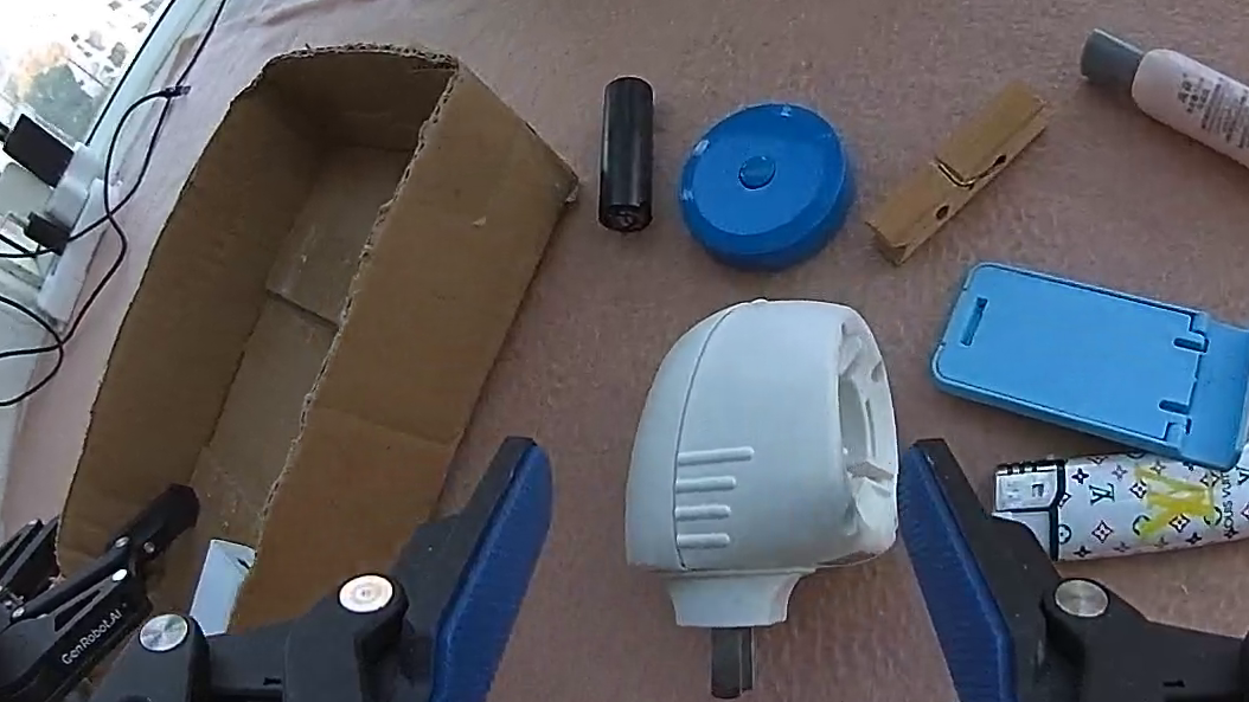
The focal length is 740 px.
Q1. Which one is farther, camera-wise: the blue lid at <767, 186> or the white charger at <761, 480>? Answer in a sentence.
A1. Measured from the camera, the farther of the blue lid at <767, 186> and the white charger at <761, 480> is the blue lid.

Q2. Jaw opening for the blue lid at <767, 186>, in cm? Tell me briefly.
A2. The width of the blue lid at <767, 186> is 4.9 centimeters.

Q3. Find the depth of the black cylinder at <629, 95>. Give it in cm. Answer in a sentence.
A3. The black cylinder at <629, 95> lies at roughly 23.8 centimeters from the camera.

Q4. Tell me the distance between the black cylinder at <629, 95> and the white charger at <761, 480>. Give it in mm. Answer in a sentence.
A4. As the crow flies, the black cylinder at <629, 95> to the white charger at <761, 480> is 151 millimeters.

